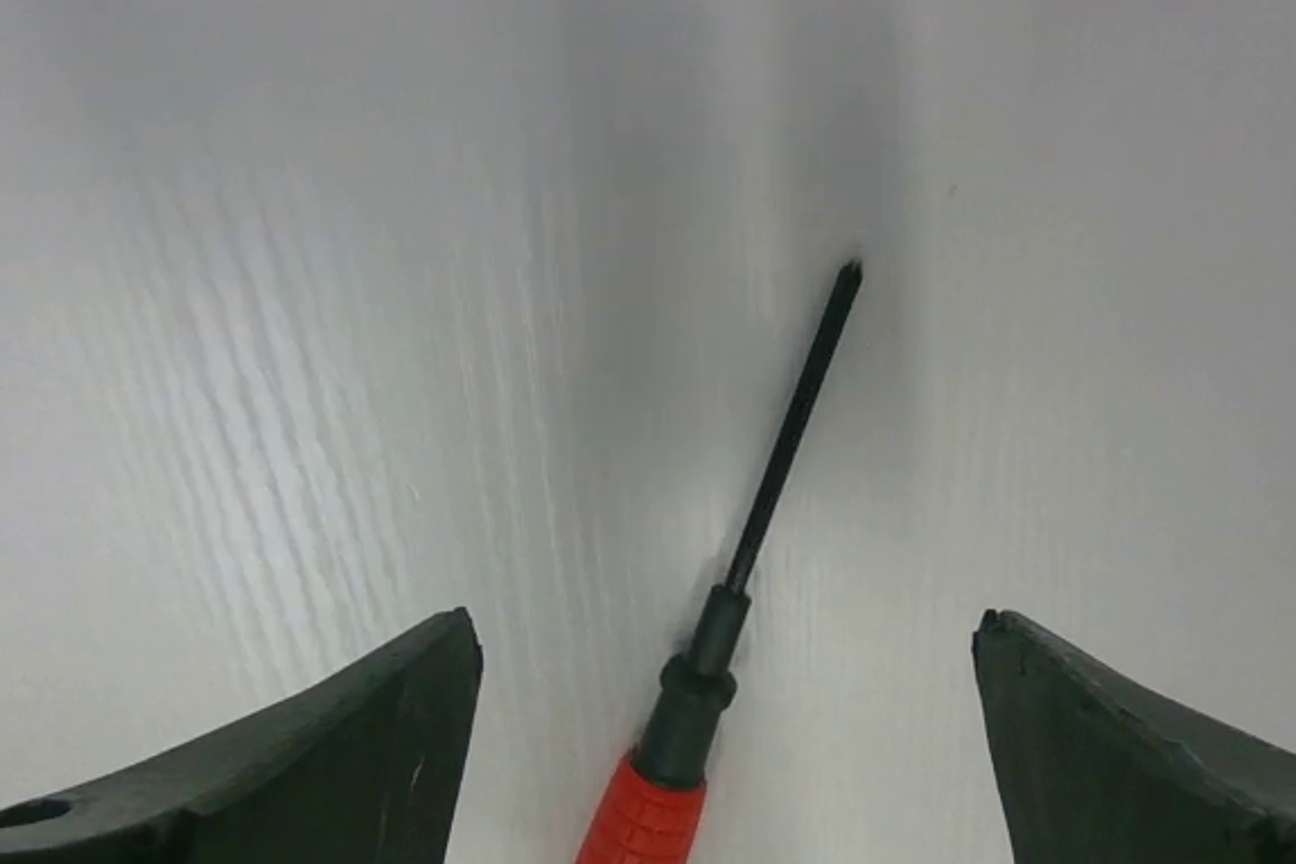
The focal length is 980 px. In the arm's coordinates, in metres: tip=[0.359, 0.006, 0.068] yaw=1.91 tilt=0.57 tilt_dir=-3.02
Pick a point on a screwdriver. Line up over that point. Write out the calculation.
Screwdriver: at (631, 862)
Where the gripper would land: (691, 522)
Error right in the picture ~ -0.015 m
Error up in the picture ~ -0.071 m
Picture right, in the arm's axes = (cos(yaw), sin(yaw)) = (cos(1.91), sin(1.91)) = (-0.333, 0.943)
Picture up, in the arm's axes = (-sin(yaw), cos(yaw)) = (-0.943, -0.333)
Move = error right * picture right + error up * picture up = -0.015 * (-0.333, 0.943) + (-0.071) * (-0.943, -0.333) = (0.072, 0.009) m
New position = tip + move = (0.359, 0.006) + (0.072, 0.009) = (0.431, 0.015) m
Length of the move = sqrt(0.072**2 + 0.009**2) = 0.073 m
Lined up before moving (within 0.02 m)? 0.073 >= 0.02, so no
